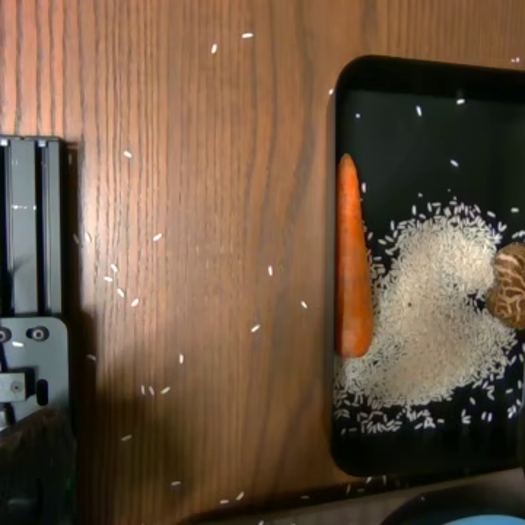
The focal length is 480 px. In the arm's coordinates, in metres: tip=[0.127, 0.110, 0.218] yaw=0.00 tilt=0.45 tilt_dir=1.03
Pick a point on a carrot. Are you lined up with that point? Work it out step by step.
Carrot: pixel (353, 271)
Going straight down, the gripper lands at: (212, 290)
Gap right in the image ≈ 0.091 m
Gap up in the image ≈ 0.013 m
Image right, in the arm's axes = (cos(yaw), sin(yaw)) = (cos(0.00), sin(0.00)) = (1.000, 0.000)
Image up, in the arm's axes = (-sin(yaw), cos(yaw)) = (0.000, 1.000)
Move = gap right * image right + gap up * image up = 0.091 * (1.000, 0.000) + 0.013 * (0.000, 1.000) = (0.091, 0.013) m
New position = tip + move = (0.127, 0.110) + (0.091, 0.013) = (0.218, 0.123) m
Length of the move = sqrt(0.091^2 + 0.013^2) = 0.092 m
Lined up (within 0.02 m)? 0.092 >= 0.02, so no
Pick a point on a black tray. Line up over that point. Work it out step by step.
Black tray: pixel (508, 133)
Going straight down, the gripper lands at: (212, 290)
Gap right in the image ≈ 0.221 m
Gap up in the image ≈ 0.115 m
Image right, in the arm's axes = (cos(yaw), sin(yaw)) = (cos(0.00), sin(0.00)) = (1.000, 0.000)
Image up, in the arm's axes = (-sin(yaw), cos(yaw)) = (0.000, 1.000)
Move = gap right * image right + gap up * image up = 0.221 * (1.000, 0.000) + 0.115 * (0.000, 1.000) = (0.221, 0.115) m
New position = tip + move = (0.127, 0.110) + (0.221, 0.115) = (0.348, 0.225) m
Length of the move = sqrt(0.221^2 + 0.115^2) = 0.249 m
Lined up before the move (within 0.02 m)? 0.249 >= 0.02, so no
